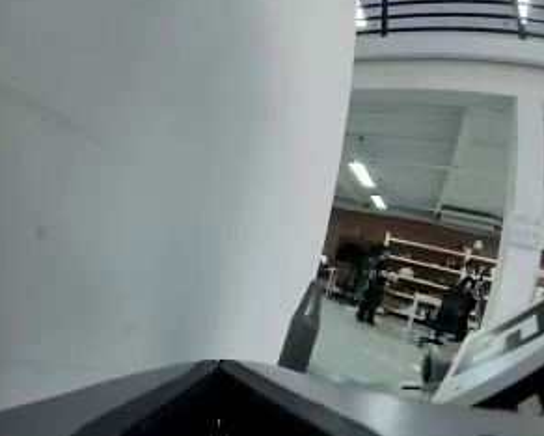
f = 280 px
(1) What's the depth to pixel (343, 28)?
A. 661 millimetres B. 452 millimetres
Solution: B.
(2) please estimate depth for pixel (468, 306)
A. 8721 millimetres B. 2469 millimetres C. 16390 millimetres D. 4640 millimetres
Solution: D.
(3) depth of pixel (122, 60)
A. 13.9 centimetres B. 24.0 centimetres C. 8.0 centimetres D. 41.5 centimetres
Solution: A.
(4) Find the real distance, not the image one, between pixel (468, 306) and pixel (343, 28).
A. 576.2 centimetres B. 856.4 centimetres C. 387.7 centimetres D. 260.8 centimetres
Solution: A.
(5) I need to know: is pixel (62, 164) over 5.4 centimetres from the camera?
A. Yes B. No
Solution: A.
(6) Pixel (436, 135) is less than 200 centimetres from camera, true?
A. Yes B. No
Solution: B.
